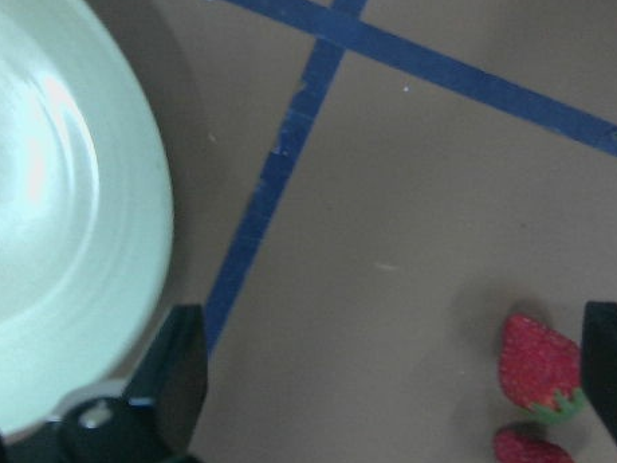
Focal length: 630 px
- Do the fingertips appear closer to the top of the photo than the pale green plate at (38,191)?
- no
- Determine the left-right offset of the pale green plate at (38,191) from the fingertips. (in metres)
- 0.112 m left
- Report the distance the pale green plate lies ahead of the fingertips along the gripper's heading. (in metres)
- around 0.046 m
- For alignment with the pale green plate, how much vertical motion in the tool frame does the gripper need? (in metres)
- 0.021 m up
